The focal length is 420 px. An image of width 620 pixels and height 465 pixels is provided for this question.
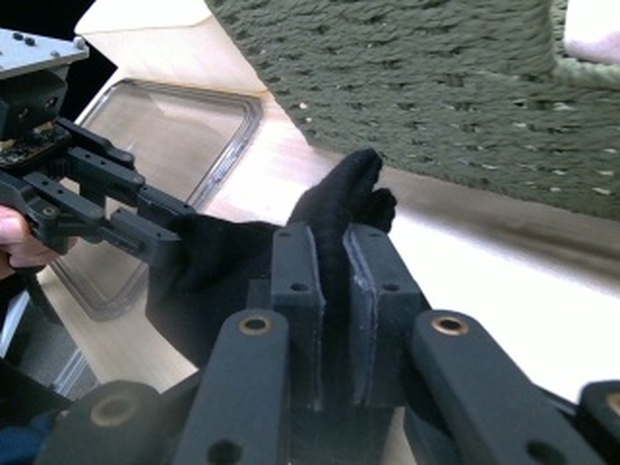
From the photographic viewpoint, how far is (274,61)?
206mm

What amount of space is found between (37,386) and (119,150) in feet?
1.25

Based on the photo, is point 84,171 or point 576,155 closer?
point 576,155

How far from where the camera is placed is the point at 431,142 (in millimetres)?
187

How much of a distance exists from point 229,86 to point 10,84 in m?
0.17

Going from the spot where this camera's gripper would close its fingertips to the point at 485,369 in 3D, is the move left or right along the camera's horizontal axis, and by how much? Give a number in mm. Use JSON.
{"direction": "right", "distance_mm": 21}

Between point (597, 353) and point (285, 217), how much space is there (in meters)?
0.16

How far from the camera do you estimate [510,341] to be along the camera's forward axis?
160mm

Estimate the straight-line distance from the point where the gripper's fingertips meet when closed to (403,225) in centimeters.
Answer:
10.5

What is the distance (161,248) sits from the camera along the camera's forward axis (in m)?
0.22

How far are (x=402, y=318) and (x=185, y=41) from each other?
0.30m

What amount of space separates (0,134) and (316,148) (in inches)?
6.98

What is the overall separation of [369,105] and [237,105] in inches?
6.81

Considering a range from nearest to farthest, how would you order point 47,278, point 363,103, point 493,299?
1. point 493,299
2. point 363,103
3. point 47,278

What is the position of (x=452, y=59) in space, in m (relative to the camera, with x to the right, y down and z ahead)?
(0.047, -0.057, 0.139)

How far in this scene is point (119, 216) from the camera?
0.726 ft

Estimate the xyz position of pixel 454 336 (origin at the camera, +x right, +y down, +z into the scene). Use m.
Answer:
(0.023, 0.016, 0.068)

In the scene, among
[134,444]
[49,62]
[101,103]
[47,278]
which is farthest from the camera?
[101,103]

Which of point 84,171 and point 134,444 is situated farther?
point 84,171

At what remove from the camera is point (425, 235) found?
0.20 meters

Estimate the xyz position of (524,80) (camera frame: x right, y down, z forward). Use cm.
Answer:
(6.5, -4.7, 13.1)

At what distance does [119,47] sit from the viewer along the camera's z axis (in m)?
0.41

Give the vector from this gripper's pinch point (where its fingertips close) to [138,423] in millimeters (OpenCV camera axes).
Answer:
(-24, 18, -62)

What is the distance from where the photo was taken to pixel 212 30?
0.907 feet

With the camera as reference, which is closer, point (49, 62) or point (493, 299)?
point (493, 299)

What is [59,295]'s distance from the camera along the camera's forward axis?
33.4 centimetres

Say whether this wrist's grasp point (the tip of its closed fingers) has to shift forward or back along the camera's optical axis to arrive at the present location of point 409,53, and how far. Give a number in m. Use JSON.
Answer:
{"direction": "forward", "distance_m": 0.037}
